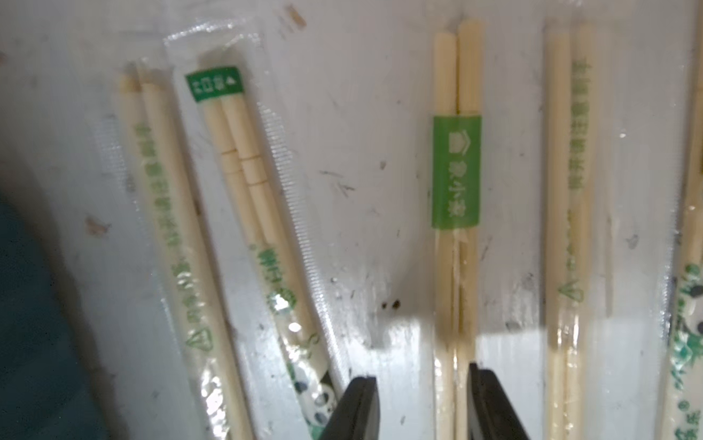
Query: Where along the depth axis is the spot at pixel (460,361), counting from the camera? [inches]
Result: 4.2 in.
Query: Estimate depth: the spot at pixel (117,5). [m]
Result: 0.090 m.
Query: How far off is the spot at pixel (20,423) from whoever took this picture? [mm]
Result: 103 mm.
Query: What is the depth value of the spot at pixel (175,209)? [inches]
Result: 4.0 in.
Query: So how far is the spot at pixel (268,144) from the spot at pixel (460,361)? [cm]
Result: 8.0 cm.
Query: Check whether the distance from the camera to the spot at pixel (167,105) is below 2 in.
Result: No.
